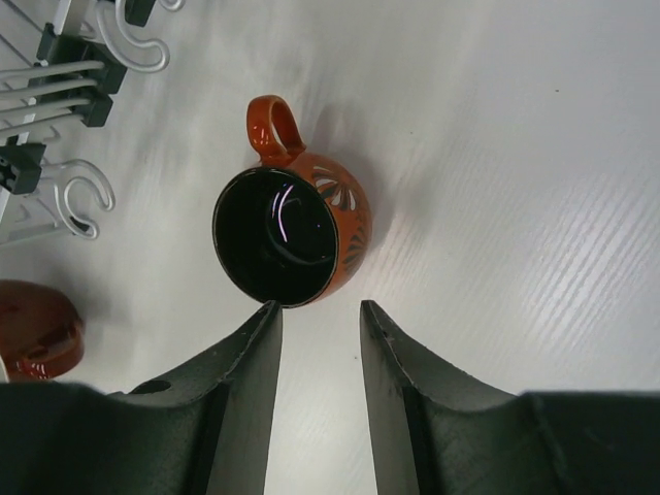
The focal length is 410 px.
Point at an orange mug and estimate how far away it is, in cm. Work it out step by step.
Location: (292, 217)
Opposite edges: (221, 262), (332, 161)
Size in pixels = √((332 - 221)² + (262 - 161)²) = 150 px
Actual size ≈ 7.9 cm
Distance = focal length × actual size / size in pixels = 410 × 7.9 / 150 = 21.6 cm
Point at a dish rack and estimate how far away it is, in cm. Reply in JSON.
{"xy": [72, 77], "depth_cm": 20.9}
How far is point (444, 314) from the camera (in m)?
0.241
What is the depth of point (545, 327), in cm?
22.2
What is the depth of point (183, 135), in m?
0.271
